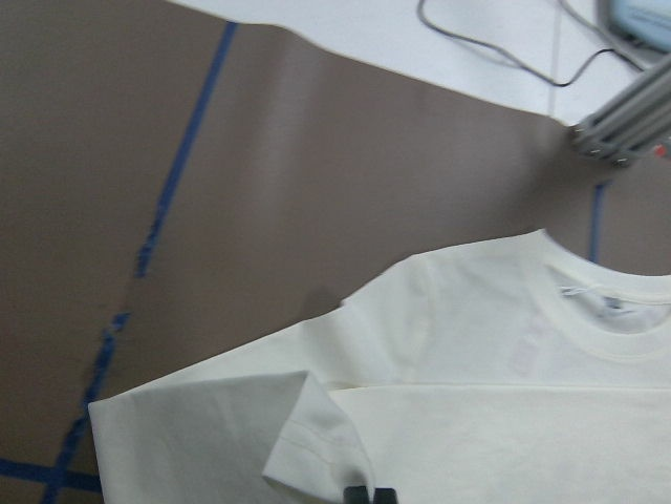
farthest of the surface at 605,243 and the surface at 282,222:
surface at 605,243
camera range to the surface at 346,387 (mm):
383
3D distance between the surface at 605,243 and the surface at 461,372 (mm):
208
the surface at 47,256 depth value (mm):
365
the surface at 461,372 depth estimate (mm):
408
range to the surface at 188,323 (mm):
372
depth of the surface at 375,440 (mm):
376
